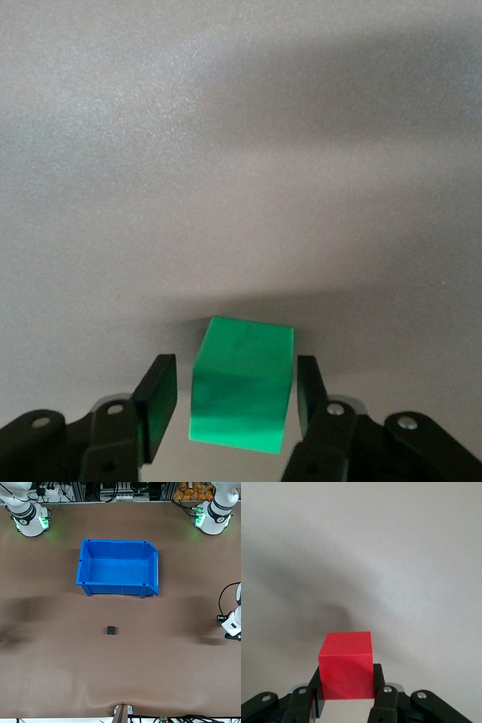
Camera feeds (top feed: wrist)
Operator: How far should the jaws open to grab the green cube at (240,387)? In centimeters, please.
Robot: 3.5 cm
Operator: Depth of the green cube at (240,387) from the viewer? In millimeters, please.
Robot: 133 mm
